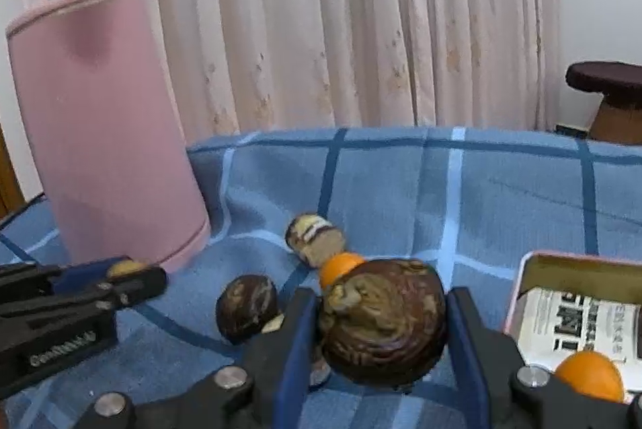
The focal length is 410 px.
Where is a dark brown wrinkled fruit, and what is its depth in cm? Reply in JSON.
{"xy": [384, 313], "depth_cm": 10.5}
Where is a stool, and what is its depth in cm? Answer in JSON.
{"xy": [631, 88], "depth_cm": 159.4}
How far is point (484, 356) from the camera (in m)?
0.082
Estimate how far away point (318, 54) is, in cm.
117.9
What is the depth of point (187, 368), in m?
0.208
